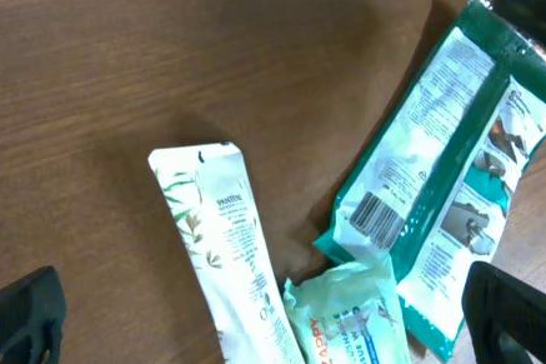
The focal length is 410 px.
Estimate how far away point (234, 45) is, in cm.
31.2
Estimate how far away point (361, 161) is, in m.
0.320
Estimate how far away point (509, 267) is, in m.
0.352
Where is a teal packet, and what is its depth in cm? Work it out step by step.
Pixel: (424, 195)
Endpoints: (378, 134), (510, 200)
Size in pixels = √((510 − 378)² + (200 − 134)²) = 148 px
True size ≈ 12.1 cm
Distance = focal length × true size ÷ size in pixels = 410 × 12.1 ÷ 148 = 33.5 cm
